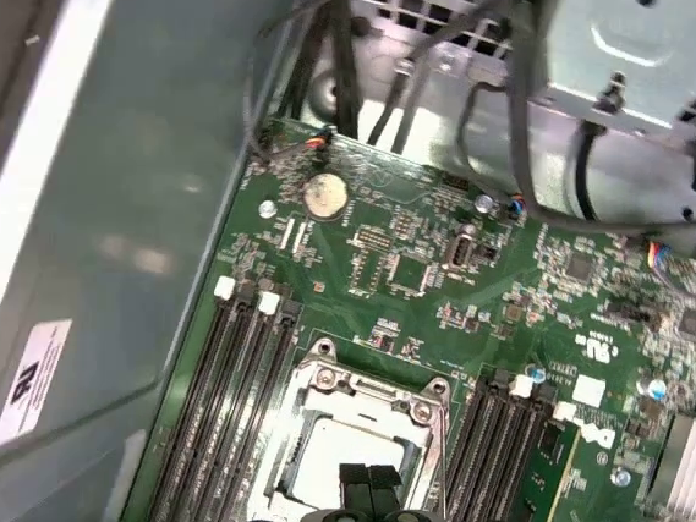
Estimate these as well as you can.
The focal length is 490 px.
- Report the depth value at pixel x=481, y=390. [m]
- 0.219 m
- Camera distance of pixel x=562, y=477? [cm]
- 18.9 cm
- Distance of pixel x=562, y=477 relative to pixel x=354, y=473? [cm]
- 10.0 cm
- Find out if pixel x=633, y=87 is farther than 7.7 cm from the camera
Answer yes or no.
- yes
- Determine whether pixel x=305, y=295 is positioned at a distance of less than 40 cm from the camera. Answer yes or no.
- yes
